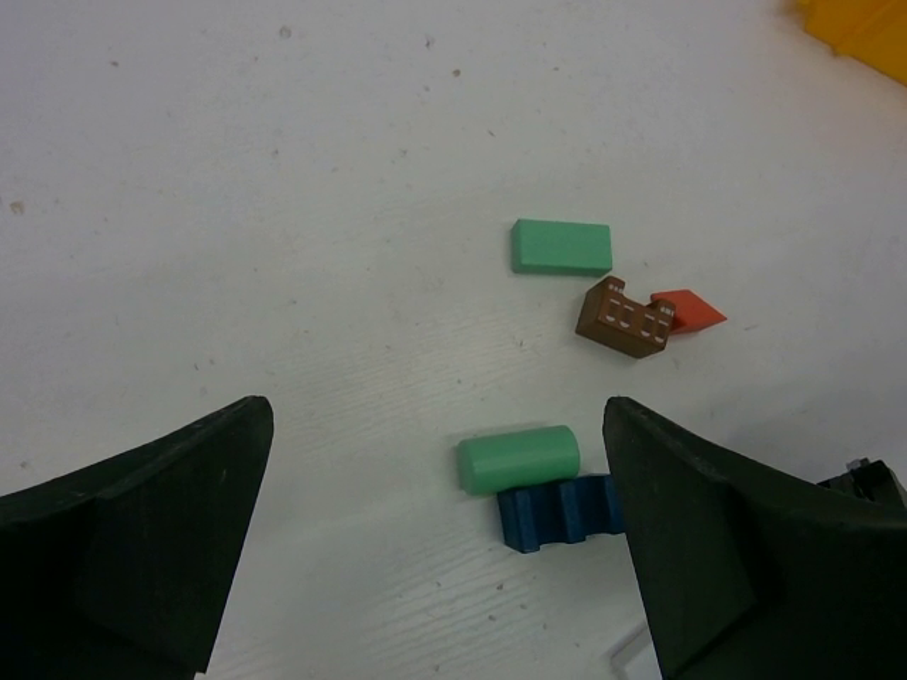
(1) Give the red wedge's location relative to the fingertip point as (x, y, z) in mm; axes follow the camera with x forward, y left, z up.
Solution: (183, -144, 45)
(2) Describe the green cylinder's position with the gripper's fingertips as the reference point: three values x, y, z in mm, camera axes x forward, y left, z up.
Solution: (133, -36, -33)
